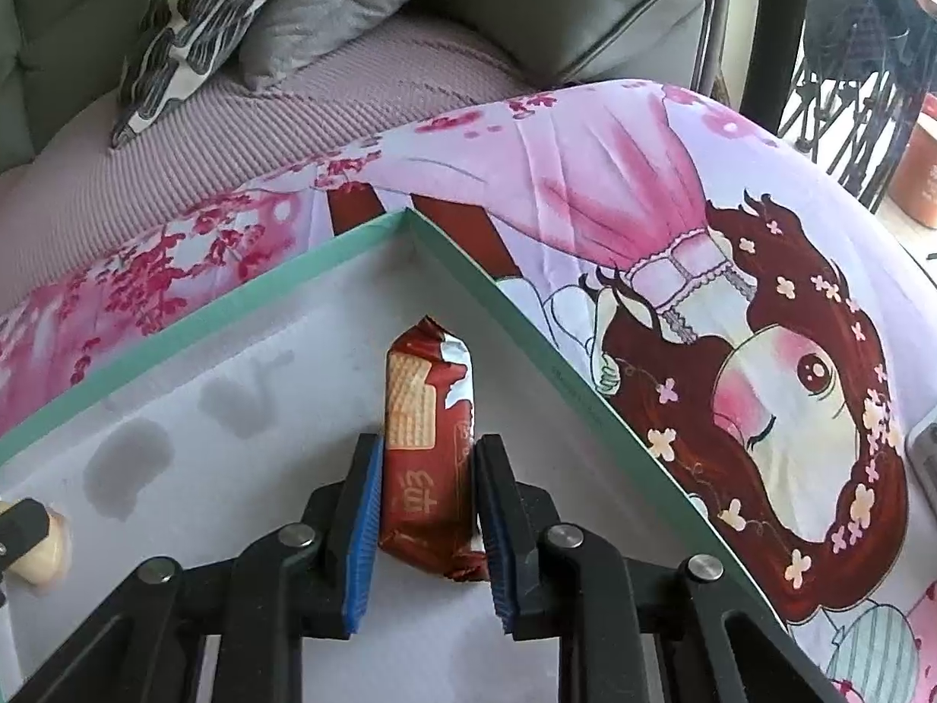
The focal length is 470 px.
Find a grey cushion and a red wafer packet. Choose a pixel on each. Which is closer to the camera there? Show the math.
Grey cushion: pixel (294, 26), depth ≈ 35.6 cm
Red wafer packet: pixel (429, 520), depth ≈ 10.4 cm
Compare the depths: 10.4 < 35.6
Answer: red wafer packet
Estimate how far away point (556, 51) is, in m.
0.335
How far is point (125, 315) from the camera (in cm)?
23.9
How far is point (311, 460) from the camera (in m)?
0.171
